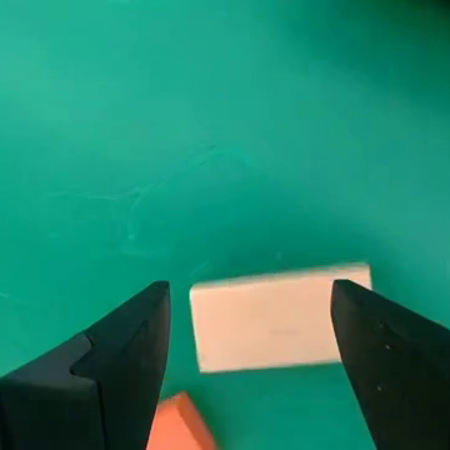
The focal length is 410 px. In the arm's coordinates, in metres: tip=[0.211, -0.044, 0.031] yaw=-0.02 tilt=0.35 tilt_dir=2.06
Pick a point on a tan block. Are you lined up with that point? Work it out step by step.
Tan block: at (281, 319)
Spot straight below the gripper: (255, 279)
Gap right in the image ≈ 0.009 m
Gap up in the image ≈ -0.013 m
Image right, in the arm's axes = (cos(yaw), sin(yaw)) = (cos(-0.02), sin(-0.02)) = (1.000, -0.020)
Image up, in the arm's axes = (-sin(yaw), cos(yaw)) = (0.020, 1.000)
Move = gap right · image right + gap up · image up = 0.009 · (1.000, -0.020) + (-0.013) · (0.020, 1.000) = (0.009, -0.013) m
New position = tip + move = (0.211, -0.044) + (0.009, -0.013) = (0.220, -0.057) m
Length of the move = √(0.009² + (-0.013)²) = 0.016 m
Lined up (within 0.02 m)? 0.016 < 0.02, so yes
